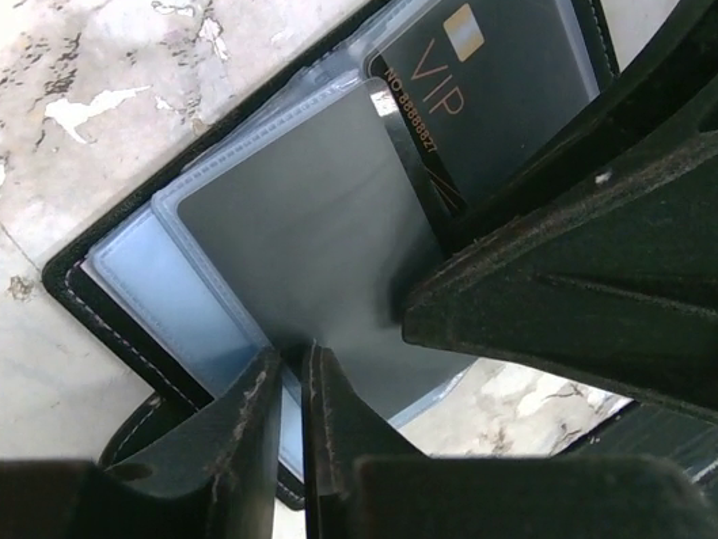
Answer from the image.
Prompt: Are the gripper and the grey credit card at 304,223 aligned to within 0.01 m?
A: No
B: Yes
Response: A

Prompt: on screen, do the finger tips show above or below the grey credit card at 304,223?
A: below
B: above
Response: A

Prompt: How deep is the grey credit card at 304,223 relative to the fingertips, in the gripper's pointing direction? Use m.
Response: 0.021 m

